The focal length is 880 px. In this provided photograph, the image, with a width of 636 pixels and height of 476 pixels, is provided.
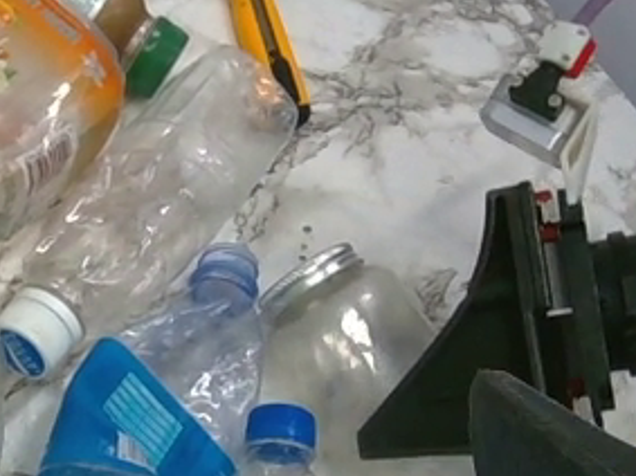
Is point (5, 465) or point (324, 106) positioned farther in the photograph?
point (324, 106)

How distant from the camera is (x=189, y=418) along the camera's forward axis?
1.207ft

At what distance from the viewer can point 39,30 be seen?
1.190ft

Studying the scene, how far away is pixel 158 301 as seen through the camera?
0.41m

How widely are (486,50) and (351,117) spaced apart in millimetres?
167

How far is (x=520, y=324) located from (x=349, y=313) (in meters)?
0.13

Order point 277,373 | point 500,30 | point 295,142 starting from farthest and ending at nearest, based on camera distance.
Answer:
point 500,30 → point 295,142 → point 277,373

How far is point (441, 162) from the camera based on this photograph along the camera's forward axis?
0.57 metres

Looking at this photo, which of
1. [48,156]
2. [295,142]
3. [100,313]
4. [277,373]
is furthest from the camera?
[295,142]

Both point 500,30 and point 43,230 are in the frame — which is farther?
point 500,30

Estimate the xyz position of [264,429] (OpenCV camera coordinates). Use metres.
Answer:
(-0.023, 0.080, 0.364)

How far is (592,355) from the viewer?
1.072ft

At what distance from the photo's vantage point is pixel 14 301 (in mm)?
332

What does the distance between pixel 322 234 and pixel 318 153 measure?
0.06 meters

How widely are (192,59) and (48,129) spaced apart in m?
0.17

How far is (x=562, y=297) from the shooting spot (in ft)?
1.08

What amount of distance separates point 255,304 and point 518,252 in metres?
0.14

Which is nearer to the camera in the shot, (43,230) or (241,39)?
(43,230)

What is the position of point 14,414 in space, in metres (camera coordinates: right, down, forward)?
(-0.125, 0.073, 0.352)

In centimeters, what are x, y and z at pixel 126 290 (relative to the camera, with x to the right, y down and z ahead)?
(-9.0, 2.5, 40.8)

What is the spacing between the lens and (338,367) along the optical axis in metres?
0.45

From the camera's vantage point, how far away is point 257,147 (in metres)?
0.49

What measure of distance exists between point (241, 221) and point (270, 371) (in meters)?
0.09
